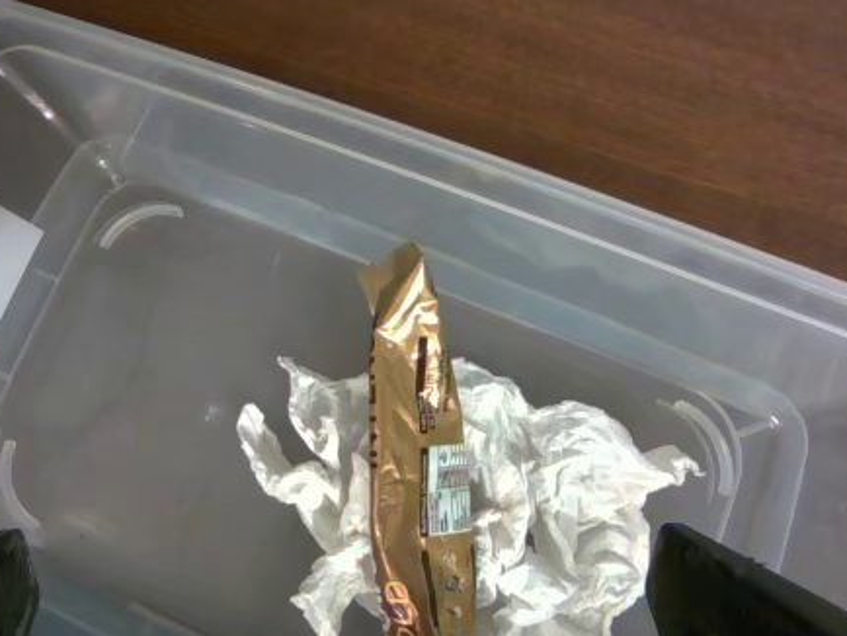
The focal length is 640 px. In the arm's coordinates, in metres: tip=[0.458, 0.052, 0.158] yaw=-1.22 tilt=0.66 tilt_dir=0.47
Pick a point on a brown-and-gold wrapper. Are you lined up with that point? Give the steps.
Brown-and-gold wrapper: at (420, 494)
Going straight down, the gripper lands at: (374, 510)
Gap right in the image ~ 0.015 m
Gap up in the image ~ 0.005 m
Image right, in the arm's axes = (cos(yaw), sin(yaw)) = (cos(-1.22), sin(-1.22)) = (0.344, -0.939)
Image up, in the arm's axes = (-sin(yaw), cos(yaw)) = (0.939, 0.344)
Move = gap right * image right + gap up * image up = 0.015 * (0.344, -0.939) + 0.005 * (0.939, 0.344) = (0.010, -0.012) m
Target = tip + move = (0.458, 0.052) + (0.010, -0.012) = (0.468, 0.040) m
Length of the move = sqrt(0.010**2 + (-0.012)**2) = 0.016 m
Lined up (within 0.02 m)? 0.016 < 0.02, so yes
